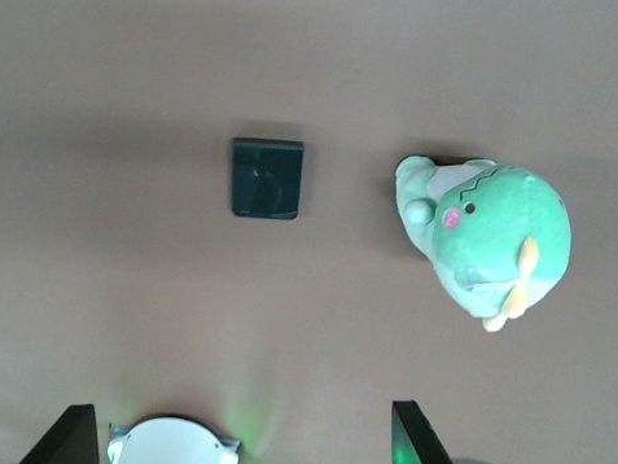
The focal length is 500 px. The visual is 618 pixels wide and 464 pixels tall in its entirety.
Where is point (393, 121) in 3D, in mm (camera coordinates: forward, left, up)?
(503, -83, 110)

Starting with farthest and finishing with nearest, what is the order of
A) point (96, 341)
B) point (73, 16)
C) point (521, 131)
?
point (96, 341) > point (521, 131) > point (73, 16)

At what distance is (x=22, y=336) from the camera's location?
0.617 m

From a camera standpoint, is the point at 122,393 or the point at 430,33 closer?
the point at 430,33

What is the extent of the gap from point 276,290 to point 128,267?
0.175 metres

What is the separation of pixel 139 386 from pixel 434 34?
55.8 cm

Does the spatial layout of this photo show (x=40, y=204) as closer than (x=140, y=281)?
Yes

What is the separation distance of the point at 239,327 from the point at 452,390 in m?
0.301

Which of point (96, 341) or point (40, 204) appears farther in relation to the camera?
point (96, 341)

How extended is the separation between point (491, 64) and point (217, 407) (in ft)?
1.776

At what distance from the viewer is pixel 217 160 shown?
51.6 centimetres

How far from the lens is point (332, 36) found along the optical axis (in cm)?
46.3

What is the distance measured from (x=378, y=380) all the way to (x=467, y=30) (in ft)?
1.428

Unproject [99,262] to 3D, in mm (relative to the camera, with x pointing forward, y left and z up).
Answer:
(569, 245, -35)

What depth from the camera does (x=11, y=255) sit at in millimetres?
561

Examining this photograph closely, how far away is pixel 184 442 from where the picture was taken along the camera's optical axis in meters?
0.670

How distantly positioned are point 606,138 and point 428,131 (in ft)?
0.592

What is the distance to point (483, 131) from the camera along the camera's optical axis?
51.1 centimetres

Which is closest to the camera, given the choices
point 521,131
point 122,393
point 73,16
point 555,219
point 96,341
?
point 555,219

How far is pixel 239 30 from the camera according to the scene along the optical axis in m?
0.456

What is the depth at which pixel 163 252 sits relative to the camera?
1.857ft

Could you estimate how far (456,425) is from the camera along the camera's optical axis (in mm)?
715

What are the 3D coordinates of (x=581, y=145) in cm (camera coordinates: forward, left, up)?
(52.1, -27.4, 8.7)
